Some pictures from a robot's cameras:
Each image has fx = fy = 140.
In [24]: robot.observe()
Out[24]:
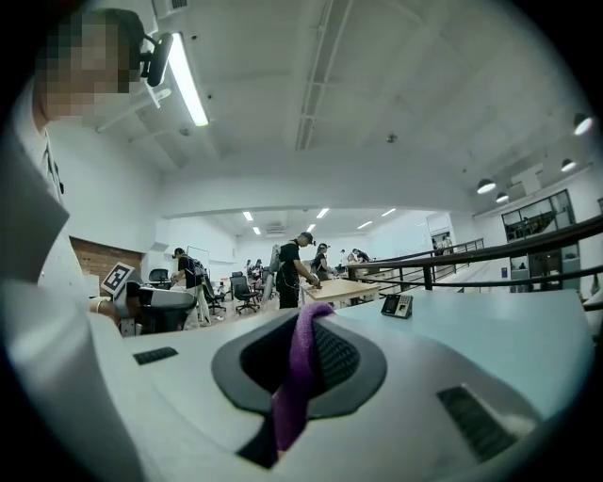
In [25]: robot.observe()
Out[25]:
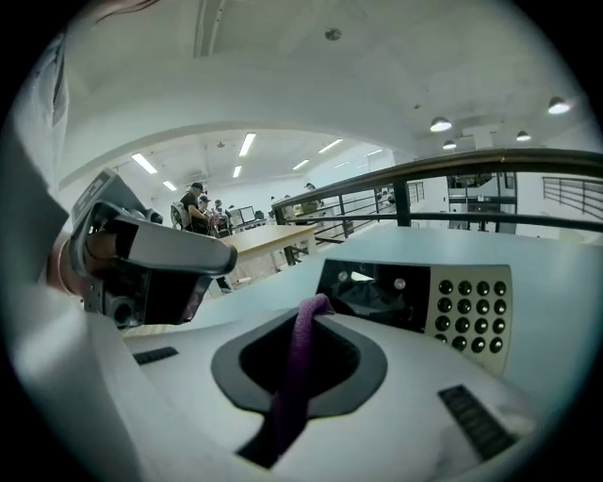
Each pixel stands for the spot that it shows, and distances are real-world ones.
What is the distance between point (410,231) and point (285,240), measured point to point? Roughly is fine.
~2 ft
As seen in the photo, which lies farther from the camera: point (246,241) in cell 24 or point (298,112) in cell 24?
That would be point (246,241) in cell 24.
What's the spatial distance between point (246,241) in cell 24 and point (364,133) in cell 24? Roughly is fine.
It comes to 18 ft.
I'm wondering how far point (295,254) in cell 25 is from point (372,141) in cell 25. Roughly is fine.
Around 10 ft.
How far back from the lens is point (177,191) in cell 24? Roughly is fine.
Roughly 7 ft.
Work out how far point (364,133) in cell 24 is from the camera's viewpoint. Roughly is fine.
Maybe 8 ft.
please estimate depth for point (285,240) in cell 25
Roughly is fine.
3 ft from the camera.
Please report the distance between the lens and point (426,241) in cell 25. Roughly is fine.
Estimated at 1 ft.
